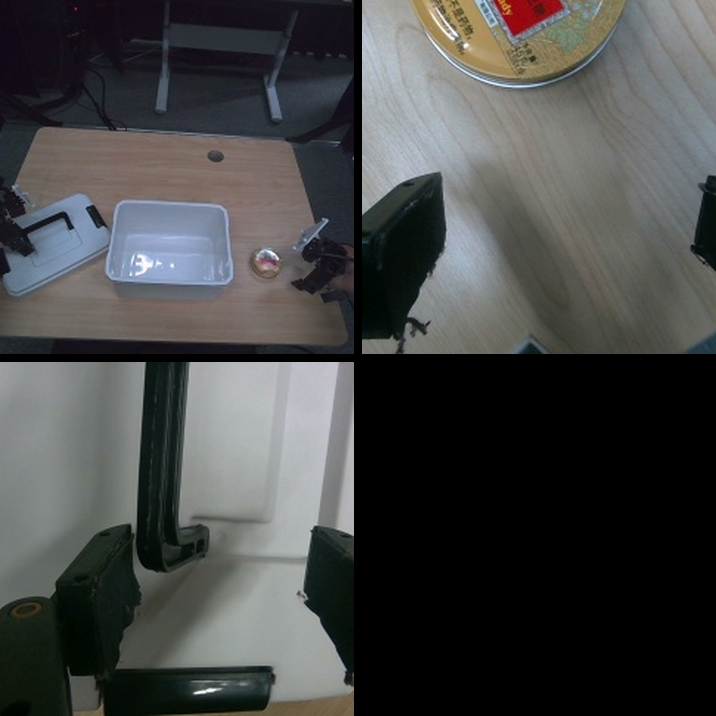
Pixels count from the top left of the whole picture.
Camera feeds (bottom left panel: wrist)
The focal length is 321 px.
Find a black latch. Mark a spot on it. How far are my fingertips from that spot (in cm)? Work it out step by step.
Where the fingertips would meet: pixel (219, 560), depth ~ 11.4 cm
Black latch: pixel (189, 691), depth ~ 12.8 cm
Ahead = object depth - fingertip depth = 12.8 - 11.4 = 1.4 cm
Right of the fingertips ~ -1.1 cm
Down from the fingertips ~ 5.4 cm
Straight-line distance = sqrt(ahead**2 + right**2 + down**2) = sqrt(1.4**2 + (-1.1)**2 + 5.4**2) = 5.7 cm
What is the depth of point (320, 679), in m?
0.144
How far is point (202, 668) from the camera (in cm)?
13.4
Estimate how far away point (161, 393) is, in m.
0.072
